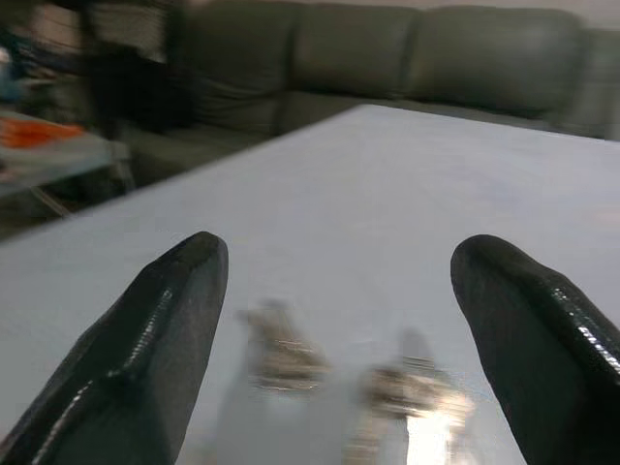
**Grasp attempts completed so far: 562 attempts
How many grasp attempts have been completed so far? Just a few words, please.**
562 attempts

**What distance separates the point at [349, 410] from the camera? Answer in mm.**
Close to 161 mm.

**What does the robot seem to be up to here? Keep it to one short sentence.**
It seems to be reaching with an open gripper towards small metallic objects, perhaps to pick one up.

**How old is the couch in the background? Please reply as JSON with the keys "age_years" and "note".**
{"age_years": null, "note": "The photo can't show how old the couch is."}

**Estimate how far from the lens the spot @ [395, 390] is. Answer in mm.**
170 mm or so.

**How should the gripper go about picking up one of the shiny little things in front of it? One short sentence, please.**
Close the fingers slowly around one piece and lift it gently, without knocking the other.

